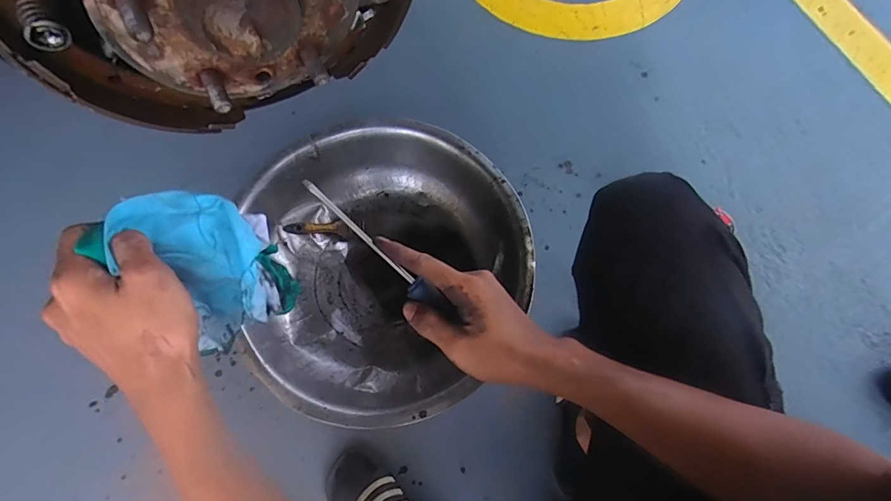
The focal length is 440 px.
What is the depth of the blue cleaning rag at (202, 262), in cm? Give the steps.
Edges: (133, 196), (283, 314)
Physical size ≈ 14.6 cm
Size in pixels = √((283 − 133)² + (314 − 196)²) = 191 px
Distance = focal length × physical size / size in pixels = 440 × 14.6 / 191 = 33.6 cm
